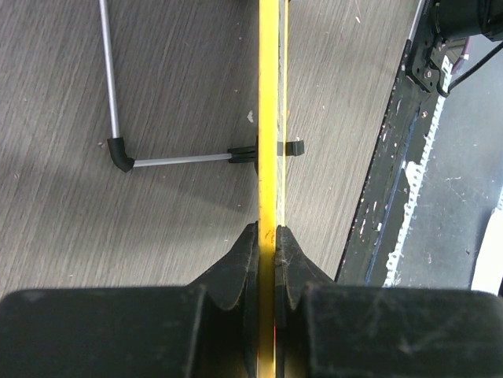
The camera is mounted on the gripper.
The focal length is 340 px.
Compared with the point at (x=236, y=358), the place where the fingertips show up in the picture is higher.
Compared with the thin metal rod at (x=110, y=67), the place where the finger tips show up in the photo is lower.
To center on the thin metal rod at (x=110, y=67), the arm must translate left.
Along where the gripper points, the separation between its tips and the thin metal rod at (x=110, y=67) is 5.3in.
